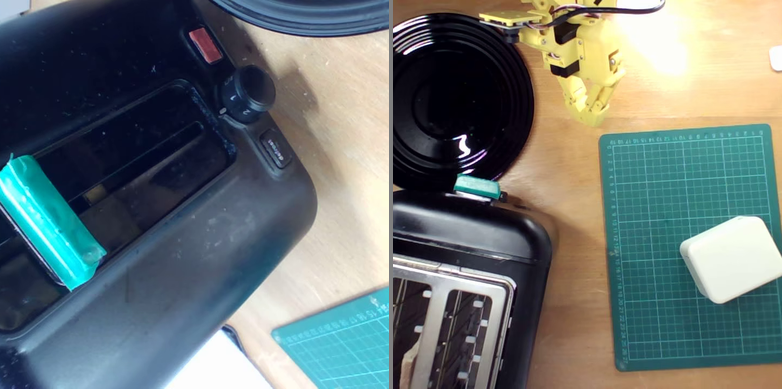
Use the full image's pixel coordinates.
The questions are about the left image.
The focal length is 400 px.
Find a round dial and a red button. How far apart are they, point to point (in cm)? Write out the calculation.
Round dial: at (250, 94), depth ≈ 23.5 cm
Red button: at (205, 45), depth ≈ 24.8 cm
Gap in the image plane ≈ 4.3 cm
Depth gap = 24.8 − 23.5 = 1.3 cm
Distance = √(gap in the image plane² + depth gap²) = √(4.3² + 1.3²) = 4.5 cm
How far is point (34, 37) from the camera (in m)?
0.199
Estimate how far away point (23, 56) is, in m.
0.193
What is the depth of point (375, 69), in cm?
23.5
